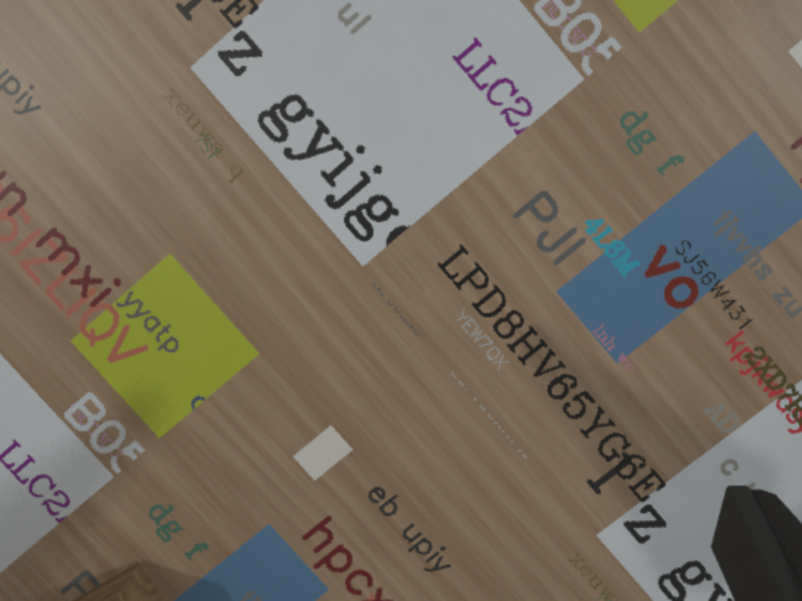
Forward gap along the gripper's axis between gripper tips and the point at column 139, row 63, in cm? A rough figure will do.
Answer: 16 centimeters
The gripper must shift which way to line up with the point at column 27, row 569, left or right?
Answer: left
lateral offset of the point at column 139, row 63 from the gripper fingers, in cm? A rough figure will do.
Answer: left 6 centimeters
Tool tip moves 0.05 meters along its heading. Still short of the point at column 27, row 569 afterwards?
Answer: yes
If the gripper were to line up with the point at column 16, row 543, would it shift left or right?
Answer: left
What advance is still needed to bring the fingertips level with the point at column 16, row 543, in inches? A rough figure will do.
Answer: 4 inches
